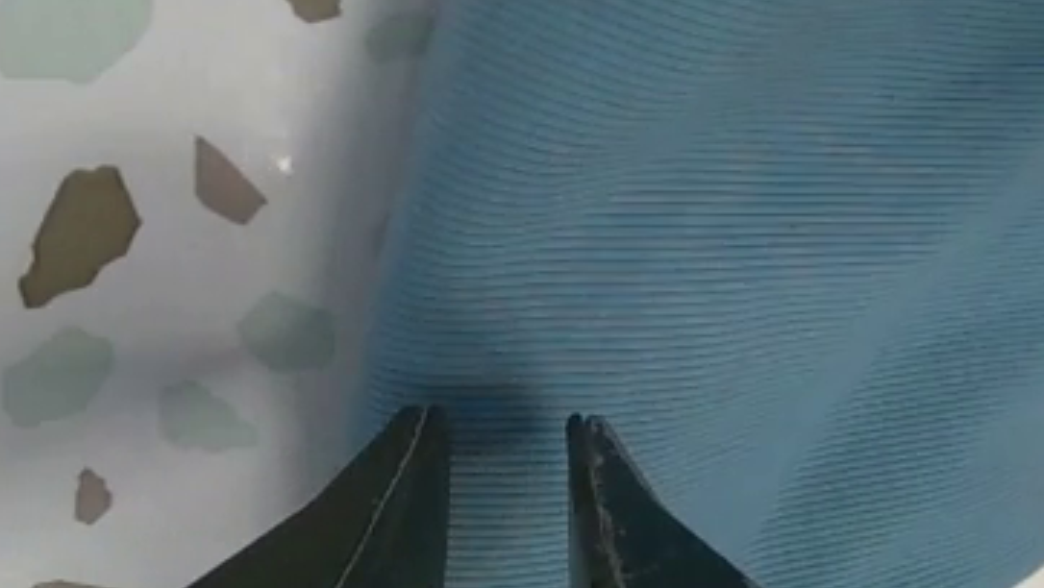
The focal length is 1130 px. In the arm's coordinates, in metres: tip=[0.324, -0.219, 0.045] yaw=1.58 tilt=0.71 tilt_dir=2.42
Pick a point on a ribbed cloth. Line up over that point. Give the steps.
Ribbed cloth: at (808, 148)
Spot straight below the gripper: (459, 390)
Error right in the picture ≈ 0.064 m
Error up in the picture ≈ 0.027 m
Picture right, in the arm's axes = (cos(yaw), sin(yaw)) = (cos(1.58), sin(1.58)) = (-0.009, 1.000)
Picture up, in the arm's axes = (-sin(yaw), cos(yaw)) = (-1.000, -0.009)
Move = error right × picture right + error up × picture up = 0.064 × (-0.009, 1.000) + 0.027 × (-1.000, -0.009) = (-0.028, 0.064) m
Goal = tip + move = (0.324, -0.219) + (-0.028, 0.064) = (0.296, -0.155) m
Distance to move = √((-0.028)² + 0.064²) = 0.070 m
Lined up before the move (within 0.02 m)? 0.070 ≥ 0.02, so no
